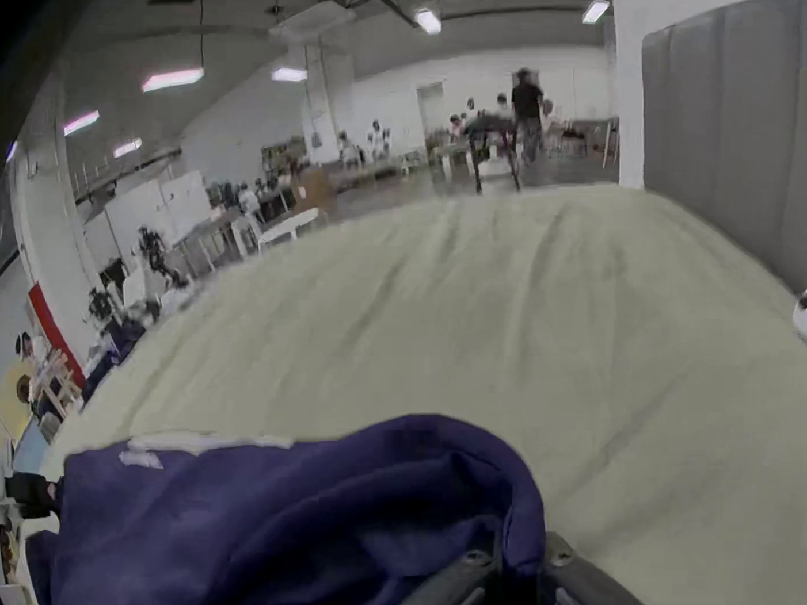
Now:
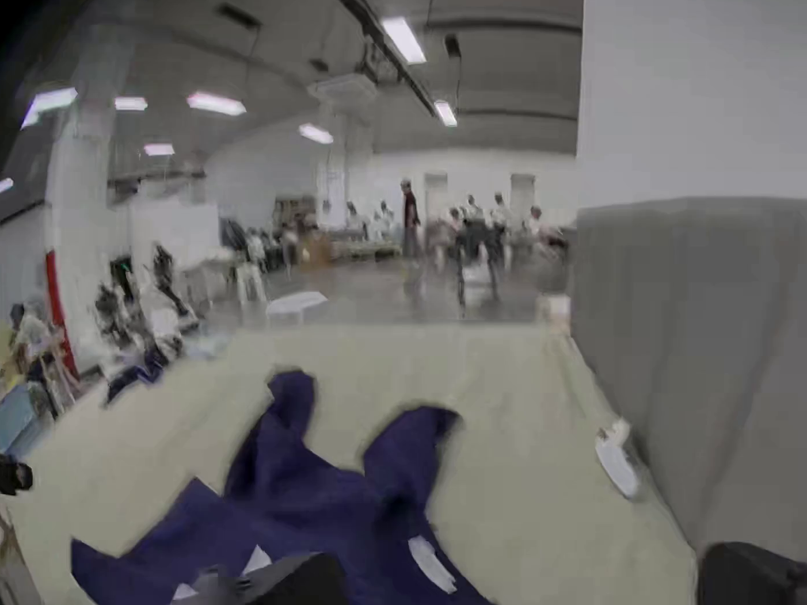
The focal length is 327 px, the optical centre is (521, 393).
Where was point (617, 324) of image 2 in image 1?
[757, 145]
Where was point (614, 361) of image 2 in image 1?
[759, 198]
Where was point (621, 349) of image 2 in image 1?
[776, 178]
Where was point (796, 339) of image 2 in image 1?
out of view
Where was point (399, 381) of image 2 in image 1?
[425, 253]
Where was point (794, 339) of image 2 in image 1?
out of view
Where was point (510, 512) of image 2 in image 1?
[731, 458]
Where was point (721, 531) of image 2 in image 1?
out of view
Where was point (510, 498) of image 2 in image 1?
[716, 425]
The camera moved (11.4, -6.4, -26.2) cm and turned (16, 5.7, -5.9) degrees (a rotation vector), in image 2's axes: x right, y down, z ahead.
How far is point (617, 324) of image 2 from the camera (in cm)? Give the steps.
Same point in image 1: (757, 145)
Lens distortion: too large to triangulate
Estimated depth ≈ 64.3 cm
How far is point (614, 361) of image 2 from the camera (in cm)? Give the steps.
Same point in image 1: (759, 198)
Lens distortion: too large to triangulate
Estimated depth ≈ 66.5 cm
